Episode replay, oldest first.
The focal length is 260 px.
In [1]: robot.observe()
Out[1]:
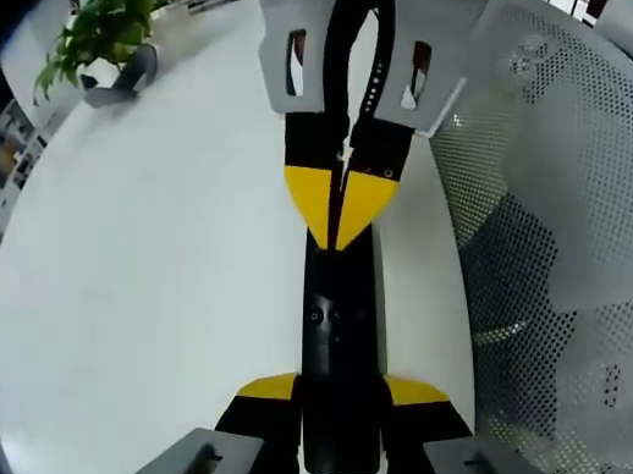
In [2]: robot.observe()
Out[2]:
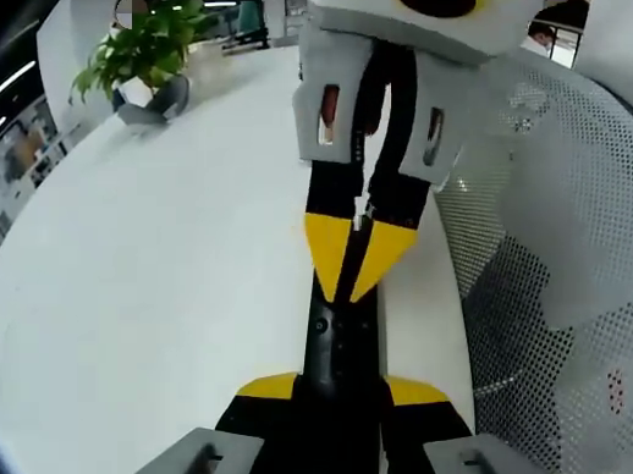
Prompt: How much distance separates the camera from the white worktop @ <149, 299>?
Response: approx. 16.5 centimetres

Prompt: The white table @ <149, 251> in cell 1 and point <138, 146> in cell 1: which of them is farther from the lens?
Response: point <138, 146> in cell 1

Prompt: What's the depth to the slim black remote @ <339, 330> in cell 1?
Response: approx. 11.3 centimetres

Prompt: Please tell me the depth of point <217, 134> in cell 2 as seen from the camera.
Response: approx. 33.8 centimetres

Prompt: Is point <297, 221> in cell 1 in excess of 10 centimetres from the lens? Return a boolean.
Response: true

